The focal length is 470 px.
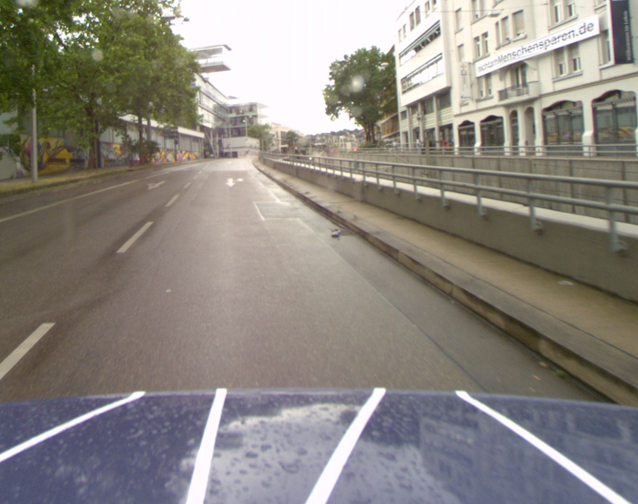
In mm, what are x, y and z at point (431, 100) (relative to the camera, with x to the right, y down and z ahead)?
(12869, -17978, 56753)

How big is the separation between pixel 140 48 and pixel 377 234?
63.8 feet

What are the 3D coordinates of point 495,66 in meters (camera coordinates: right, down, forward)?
(13.71, -14.90, 38.71)

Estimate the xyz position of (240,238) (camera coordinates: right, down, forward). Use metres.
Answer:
(-1.50, -0.23, 8.71)

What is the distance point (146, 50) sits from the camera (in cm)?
2520

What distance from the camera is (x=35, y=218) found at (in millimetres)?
11498

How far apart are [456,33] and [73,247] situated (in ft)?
150

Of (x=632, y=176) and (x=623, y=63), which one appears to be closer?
(x=632, y=176)

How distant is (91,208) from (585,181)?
1539 cm

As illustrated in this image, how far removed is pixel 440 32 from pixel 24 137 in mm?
40323

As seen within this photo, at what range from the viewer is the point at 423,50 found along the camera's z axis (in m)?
51.8

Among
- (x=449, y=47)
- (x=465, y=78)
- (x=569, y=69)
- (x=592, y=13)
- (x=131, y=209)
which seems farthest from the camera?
(x=449, y=47)

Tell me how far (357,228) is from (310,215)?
113 inches

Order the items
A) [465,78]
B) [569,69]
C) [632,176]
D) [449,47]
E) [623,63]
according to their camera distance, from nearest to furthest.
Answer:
[632,176], [623,63], [569,69], [465,78], [449,47]

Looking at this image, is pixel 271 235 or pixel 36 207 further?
pixel 36 207

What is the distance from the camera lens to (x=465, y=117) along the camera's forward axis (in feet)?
150

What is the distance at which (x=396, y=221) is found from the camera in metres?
9.43

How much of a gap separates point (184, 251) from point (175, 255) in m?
0.27

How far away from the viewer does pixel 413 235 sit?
8.16m

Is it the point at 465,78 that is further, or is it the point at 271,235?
the point at 465,78

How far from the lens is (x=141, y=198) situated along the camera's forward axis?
15.9 m

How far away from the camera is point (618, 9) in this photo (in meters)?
27.2

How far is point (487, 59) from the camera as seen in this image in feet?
131
